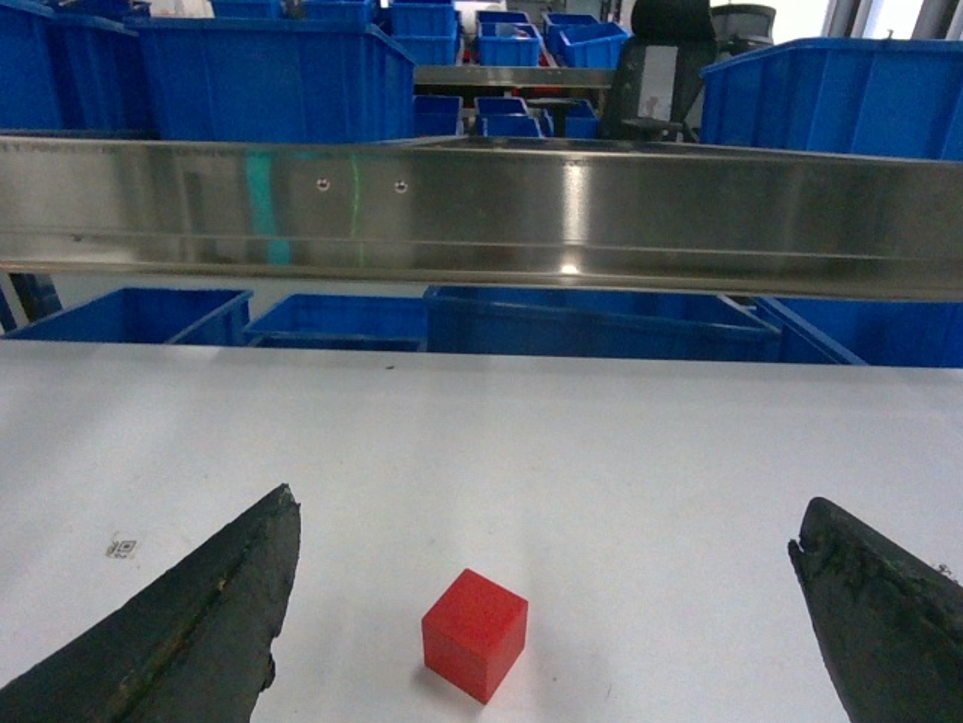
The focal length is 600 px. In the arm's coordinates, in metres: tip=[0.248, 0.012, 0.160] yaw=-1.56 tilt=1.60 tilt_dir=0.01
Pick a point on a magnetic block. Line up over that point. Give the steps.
Magnetic block: pixel (474, 636)
Going straight down, the gripper lands: below the image
Error right in the image ≈ -0.014 m
Error up in the image ≈ 0.092 m
Image right, in the arm's axes = (cos(yaw), sin(yaw)) = (cos(-1.56), sin(-1.56)) = (0.011, -1.000)
Image up, in the arm's axes = (-sin(yaw), cos(yaw)) = (1.000, 0.011)
Move = error right × image right + error up × image up = -0.014 × (0.011, -1.000) + 0.092 × (1.000, 0.011) = (0.092, 0.015) m
New position = tip + move = (0.248, 0.012) + (0.092, 0.015) = (0.340, 0.027) m
Length of the move = √(0.092² + 0.015²) = 0.093 m
Lined up before the move (within 0.02 m)? 0.093 ≥ 0.02, so no
